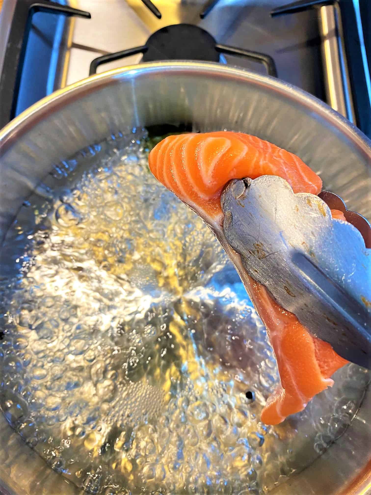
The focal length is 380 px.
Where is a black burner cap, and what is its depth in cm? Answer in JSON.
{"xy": [180, 44], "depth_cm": 30.3}
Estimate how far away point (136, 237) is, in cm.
28.8
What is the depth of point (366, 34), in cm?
29.7
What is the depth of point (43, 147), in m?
0.28
